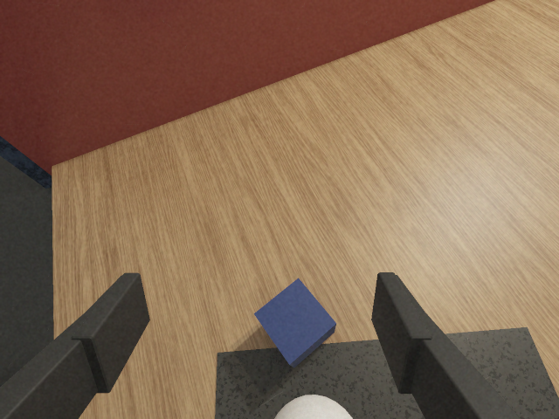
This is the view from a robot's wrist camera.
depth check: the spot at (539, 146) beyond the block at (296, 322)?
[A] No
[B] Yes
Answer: B
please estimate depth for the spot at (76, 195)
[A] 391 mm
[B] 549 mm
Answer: A
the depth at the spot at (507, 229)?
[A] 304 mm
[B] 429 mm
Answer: A
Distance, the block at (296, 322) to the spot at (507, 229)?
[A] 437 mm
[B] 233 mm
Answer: B
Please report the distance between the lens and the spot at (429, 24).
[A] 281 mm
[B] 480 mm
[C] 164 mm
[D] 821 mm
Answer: B
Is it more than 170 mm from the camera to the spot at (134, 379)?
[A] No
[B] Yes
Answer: B
